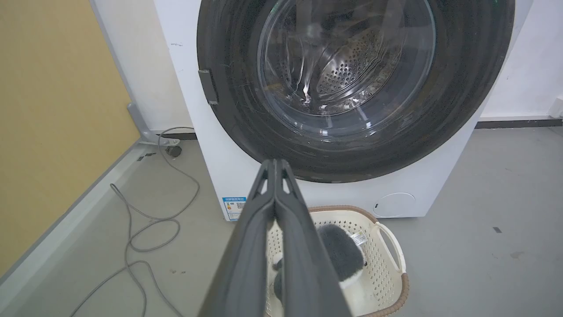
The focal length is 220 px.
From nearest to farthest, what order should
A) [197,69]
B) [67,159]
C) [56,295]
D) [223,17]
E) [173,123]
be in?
1. [223,17]
2. [197,69]
3. [56,295]
4. [67,159]
5. [173,123]

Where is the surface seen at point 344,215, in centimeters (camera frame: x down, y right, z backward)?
(15.8, 16.2, -54.2)

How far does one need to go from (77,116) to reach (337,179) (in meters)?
0.918

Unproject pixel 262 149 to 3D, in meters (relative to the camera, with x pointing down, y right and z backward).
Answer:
(-0.007, -0.039, -0.460)

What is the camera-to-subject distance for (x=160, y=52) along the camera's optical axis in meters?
0.896

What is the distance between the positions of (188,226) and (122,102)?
661 millimetres

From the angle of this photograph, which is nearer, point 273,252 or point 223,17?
point 223,17

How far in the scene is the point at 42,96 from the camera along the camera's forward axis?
62.5 centimetres

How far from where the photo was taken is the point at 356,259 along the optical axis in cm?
47.7

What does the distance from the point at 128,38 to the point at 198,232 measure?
833 millimetres

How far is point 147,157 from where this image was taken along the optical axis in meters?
1.076

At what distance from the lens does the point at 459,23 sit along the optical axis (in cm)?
30.5

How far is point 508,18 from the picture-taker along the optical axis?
27.6cm

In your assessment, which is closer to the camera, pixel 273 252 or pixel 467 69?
pixel 467 69

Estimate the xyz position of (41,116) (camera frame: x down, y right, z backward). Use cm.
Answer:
(-11.4, -74.4, -62.7)

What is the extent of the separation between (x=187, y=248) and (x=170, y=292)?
0.127 meters

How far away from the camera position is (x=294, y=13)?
1.167 ft

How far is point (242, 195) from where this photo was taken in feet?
1.965

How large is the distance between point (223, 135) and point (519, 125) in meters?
1.441

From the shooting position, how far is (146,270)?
60.9cm

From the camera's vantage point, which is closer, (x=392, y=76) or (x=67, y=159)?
(x=392, y=76)

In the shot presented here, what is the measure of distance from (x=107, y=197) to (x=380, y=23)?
3.592 feet

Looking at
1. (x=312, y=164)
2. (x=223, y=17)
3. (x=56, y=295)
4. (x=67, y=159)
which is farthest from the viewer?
(x=67, y=159)
